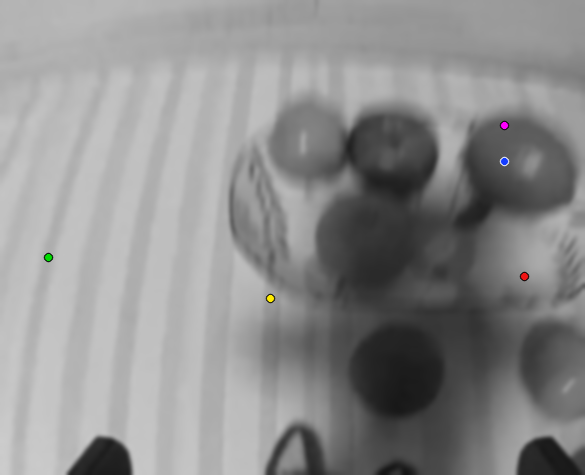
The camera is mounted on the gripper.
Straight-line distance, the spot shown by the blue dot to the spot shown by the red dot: 3.3 inches.
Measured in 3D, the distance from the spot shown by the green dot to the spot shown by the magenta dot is 13.5 inches.
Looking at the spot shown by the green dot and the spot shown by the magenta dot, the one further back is the spot shown by the green dot.
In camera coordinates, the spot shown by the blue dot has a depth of 11.1 inches.
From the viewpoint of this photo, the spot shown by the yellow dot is 12.2 inches away.
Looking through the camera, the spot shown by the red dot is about 11.9 inches away.
